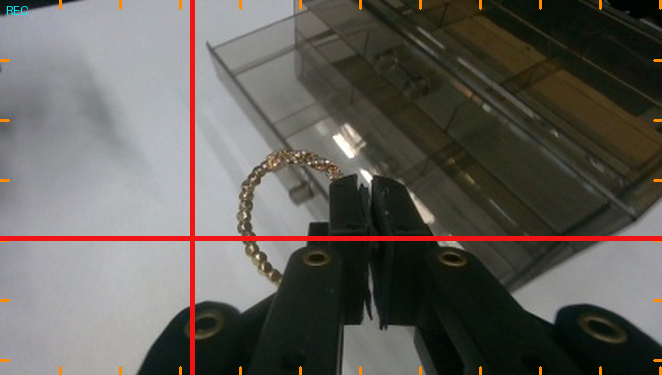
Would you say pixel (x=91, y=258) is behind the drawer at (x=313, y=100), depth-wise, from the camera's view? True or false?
false
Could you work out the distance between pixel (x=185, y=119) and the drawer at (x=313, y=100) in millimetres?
105 mm
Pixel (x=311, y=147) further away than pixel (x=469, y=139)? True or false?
true
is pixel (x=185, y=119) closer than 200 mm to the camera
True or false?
false
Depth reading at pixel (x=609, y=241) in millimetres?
232 mm
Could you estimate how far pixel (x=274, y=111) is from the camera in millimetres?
280 mm
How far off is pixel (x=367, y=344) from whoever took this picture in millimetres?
188 mm
